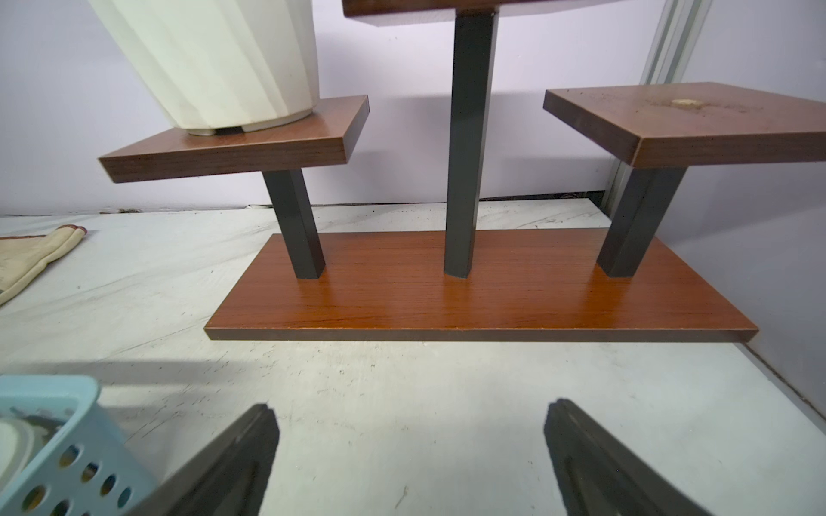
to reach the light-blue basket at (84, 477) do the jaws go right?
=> No.
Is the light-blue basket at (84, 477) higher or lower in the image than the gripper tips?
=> Lower.
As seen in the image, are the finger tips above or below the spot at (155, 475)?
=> Above.
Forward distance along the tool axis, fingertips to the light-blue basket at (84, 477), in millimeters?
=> Around 14 millimeters.
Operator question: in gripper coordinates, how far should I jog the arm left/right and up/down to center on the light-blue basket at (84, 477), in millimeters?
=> Left: 154 millimeters / down: 62 millimeters.
